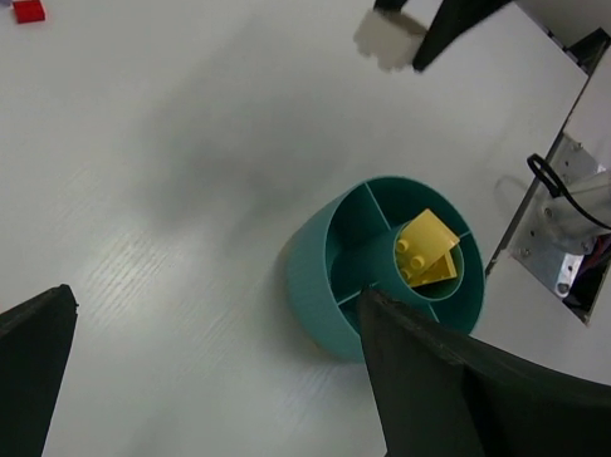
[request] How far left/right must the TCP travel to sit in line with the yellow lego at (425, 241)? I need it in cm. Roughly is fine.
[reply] right: 14
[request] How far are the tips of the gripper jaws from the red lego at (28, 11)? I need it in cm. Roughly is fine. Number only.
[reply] 40
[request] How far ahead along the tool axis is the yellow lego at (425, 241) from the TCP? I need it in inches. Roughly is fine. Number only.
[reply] 5
